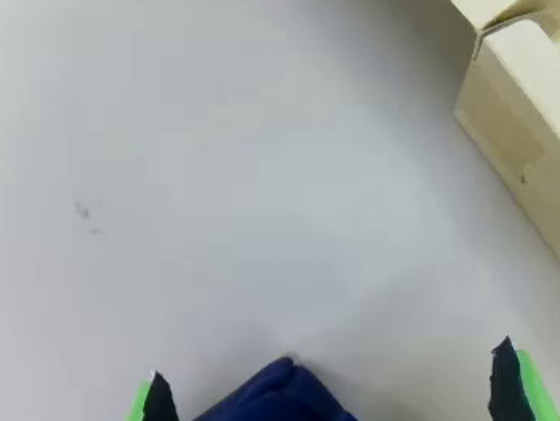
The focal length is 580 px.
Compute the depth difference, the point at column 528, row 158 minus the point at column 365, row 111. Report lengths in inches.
-2.5 inches
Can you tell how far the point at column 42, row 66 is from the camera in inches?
11.2 inches
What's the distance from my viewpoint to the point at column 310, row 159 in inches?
10.0 inches
